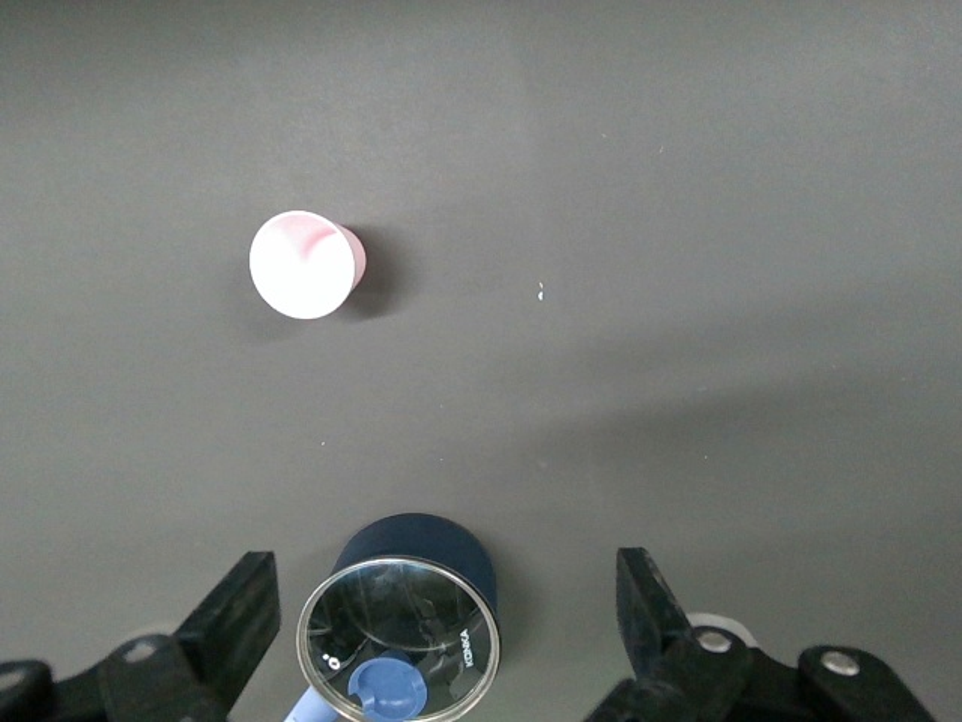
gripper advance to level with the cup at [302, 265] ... 33 cm
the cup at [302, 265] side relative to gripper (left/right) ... left
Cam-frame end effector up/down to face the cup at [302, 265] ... up
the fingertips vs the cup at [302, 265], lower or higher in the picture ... lower
